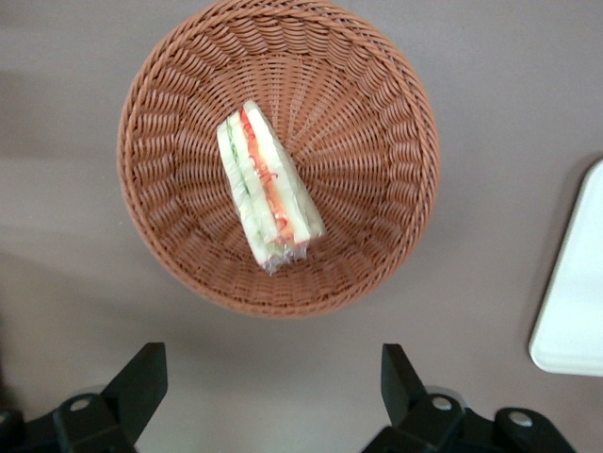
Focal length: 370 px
- Give the along-axis distance from the fingertip plane to the tray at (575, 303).
[a] 154 mm [b] 249 mm
- b
- Where is the whole basket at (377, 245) vertically relative to where my hand is pointing, in the wrist camera image in millimeters? A rough figure will do.
- 3 mm up
- Would moving the gripper 100 mm in its pointing direction leave it still before the whole basket?
[a] Yes [b] No
- a
- What's the approach-axis offset to the sandwich from the fingertips?
[a] 29 mm [b] 64 mm [c] 298 mm [d] 138 mm
- d
- In which lateral direction, left or right, does the tray sit relative to the gripper?
[a] right [b] left
- a
- Looking at the image, is the sandwich situated on the gripper's left or right?
[a] right [b] left
- b
- For alignment with the whole basket, what lateral step should the arm take?
[a] 88 mm right [b] 88 mm left
- a
